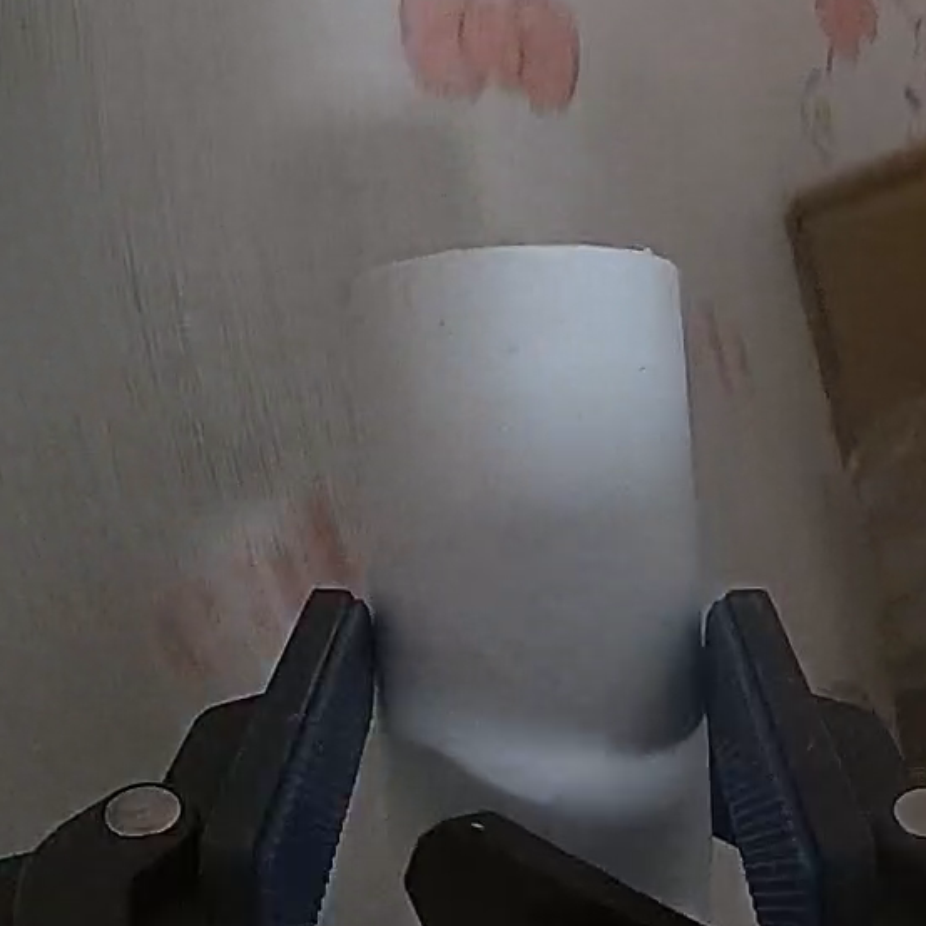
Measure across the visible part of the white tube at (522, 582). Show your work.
True size ≈ 3.7 cm
Endpoints: (368, 588), (700, 577)
Size in pixels = √((700 - 368)² + (588 - 577)²) = 332 px
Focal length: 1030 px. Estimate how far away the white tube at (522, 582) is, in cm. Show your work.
Depth = focal length · true size / size in pixels = 1030 · 3.7 / 332 = 11.5 cm
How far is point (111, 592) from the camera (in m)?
0.13
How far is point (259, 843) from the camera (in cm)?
7.5
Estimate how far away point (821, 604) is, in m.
0.24
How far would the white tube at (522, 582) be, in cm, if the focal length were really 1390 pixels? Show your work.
Depth = focal length · true size / size in pixels = 1390 · 3.7 / 332 = 15.5 cm
